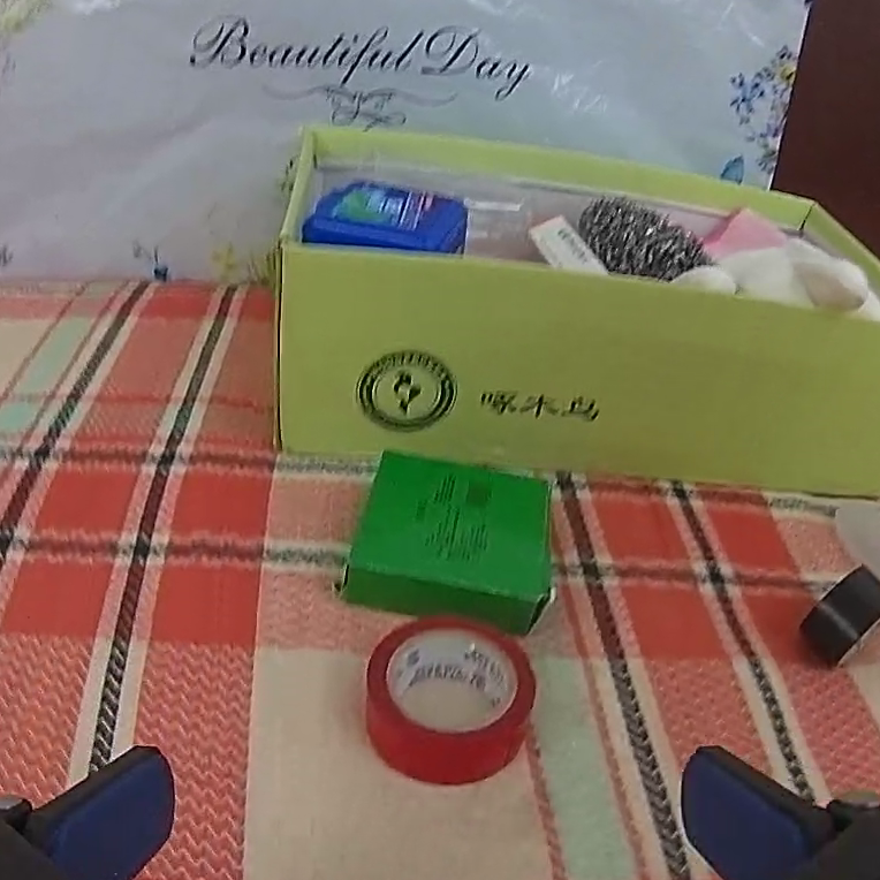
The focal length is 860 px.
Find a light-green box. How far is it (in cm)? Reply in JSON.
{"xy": [447, 357], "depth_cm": 30.1}
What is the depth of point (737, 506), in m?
0.342
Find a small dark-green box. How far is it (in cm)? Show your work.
Position in the image: (453, 539)
Edge pixels: (359, 525), (550, 561)
Size in pixels = √((550 − 359)² + (561 − 525)²) = 194 px
True size ≈ 6.2 cm
Depth = focal length × true size / size in pixels = 860 × 6.2 / 194 = 27.5 cm
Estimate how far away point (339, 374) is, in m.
0.303
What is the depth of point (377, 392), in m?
0.309
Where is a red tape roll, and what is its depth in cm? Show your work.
Position in the image: (422, 736)
Edge pixels: (366, 700), (533, 700)
Size in pixels = 533 − 366 = 167 px
True size ≈ 4.5 cm
Depth = focal length × true size / size in pixels = 860 × 4.5 / 167 = 23.2 cm
